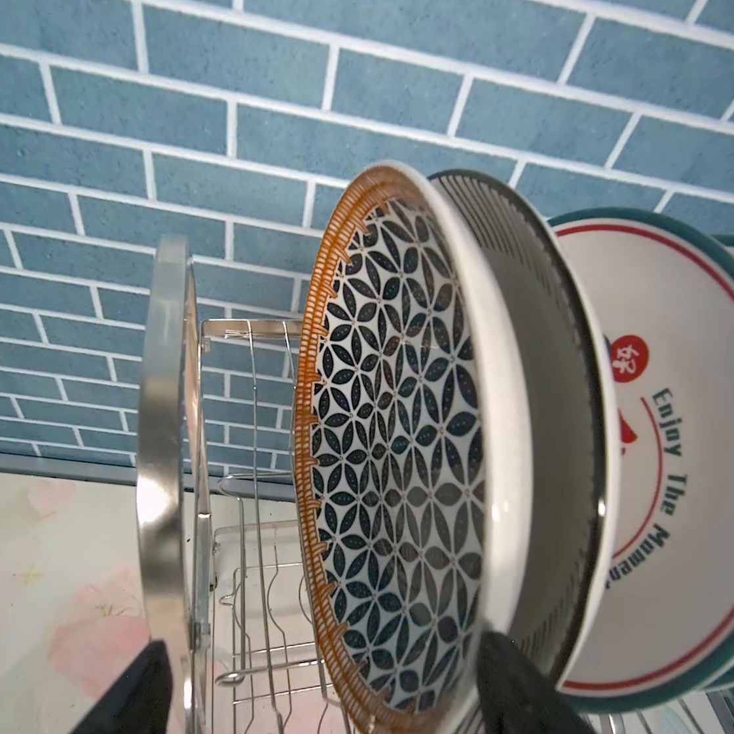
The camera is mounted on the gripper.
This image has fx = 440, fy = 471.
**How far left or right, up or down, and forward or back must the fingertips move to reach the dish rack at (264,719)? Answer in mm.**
left 54 millimetres / down 369 millimetres / forward 197 millimetres

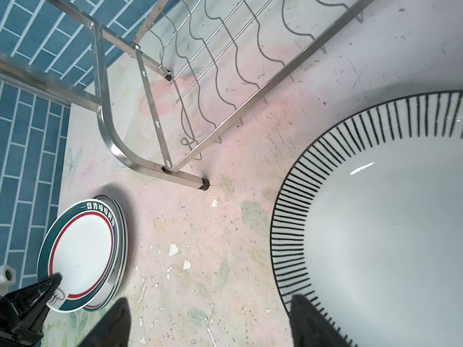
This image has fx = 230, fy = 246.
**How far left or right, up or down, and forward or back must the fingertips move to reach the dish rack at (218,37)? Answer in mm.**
right 20 millimetres / up 100 millimetres / forward 379 millimetres

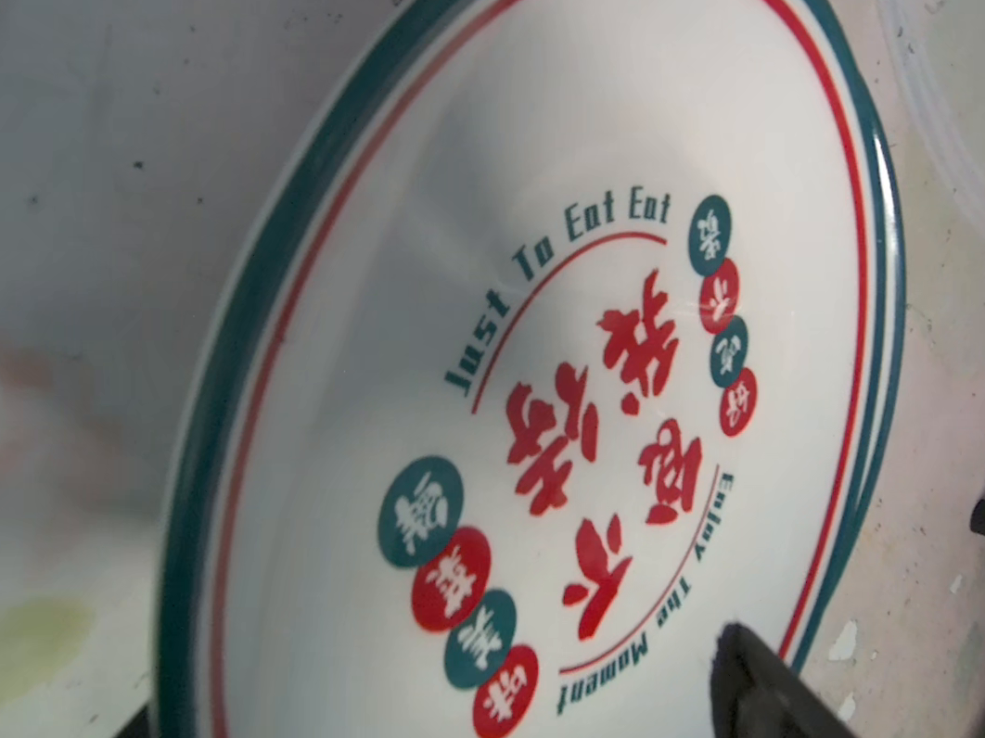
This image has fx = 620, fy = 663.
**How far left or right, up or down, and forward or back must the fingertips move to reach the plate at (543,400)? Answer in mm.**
right 14 millimetres / up 5 millimetres / forward 49 millimetres

